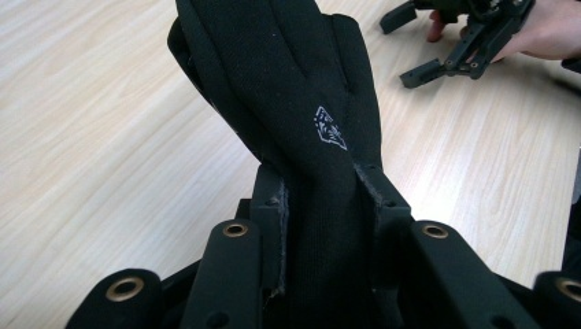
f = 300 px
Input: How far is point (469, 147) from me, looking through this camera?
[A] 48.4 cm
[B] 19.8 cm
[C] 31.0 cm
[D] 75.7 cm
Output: [C]
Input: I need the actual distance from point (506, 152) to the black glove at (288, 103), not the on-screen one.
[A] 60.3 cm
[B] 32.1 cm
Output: [B]
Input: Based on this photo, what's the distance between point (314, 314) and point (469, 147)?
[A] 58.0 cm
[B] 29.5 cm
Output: [B]
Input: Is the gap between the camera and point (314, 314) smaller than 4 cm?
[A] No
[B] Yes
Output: [A]
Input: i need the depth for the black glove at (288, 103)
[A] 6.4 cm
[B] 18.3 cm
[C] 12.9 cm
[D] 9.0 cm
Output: [D]
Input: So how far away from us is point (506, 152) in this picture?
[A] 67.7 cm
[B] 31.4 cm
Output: [B]
